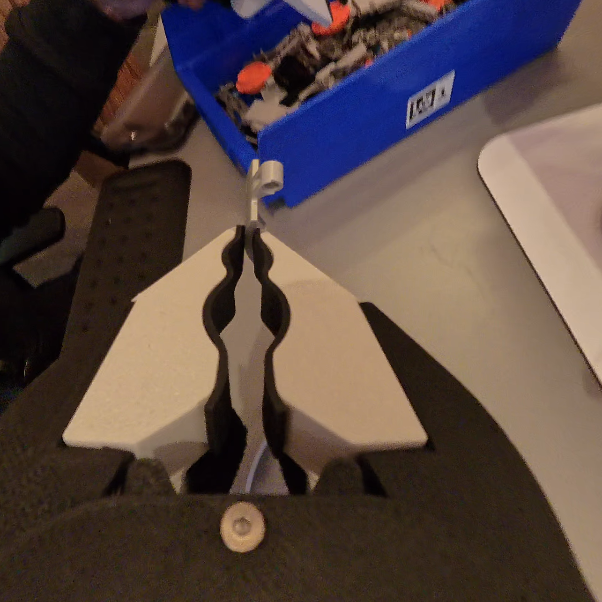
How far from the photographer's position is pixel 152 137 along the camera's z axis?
368mm

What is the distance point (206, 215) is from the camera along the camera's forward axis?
0.341 m

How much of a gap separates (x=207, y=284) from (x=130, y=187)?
1.023 feet

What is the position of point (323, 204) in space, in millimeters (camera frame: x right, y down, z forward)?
(15, -86, 321)

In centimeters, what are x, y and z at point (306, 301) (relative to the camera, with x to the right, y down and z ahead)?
(0.0, -0.1, 9.7)

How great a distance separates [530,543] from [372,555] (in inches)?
0.93

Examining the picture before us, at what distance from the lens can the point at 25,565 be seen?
1.75 inches

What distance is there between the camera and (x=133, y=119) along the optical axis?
386 mm

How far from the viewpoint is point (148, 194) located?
339 mm

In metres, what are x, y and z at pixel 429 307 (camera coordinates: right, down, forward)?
(0.083, 0.001, 0.275)

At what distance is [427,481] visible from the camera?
0.065 m

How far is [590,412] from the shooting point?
0.240 metres

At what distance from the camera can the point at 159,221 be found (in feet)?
1.061

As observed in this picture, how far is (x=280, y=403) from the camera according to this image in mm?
73

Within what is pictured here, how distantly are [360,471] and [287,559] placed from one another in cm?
1.8
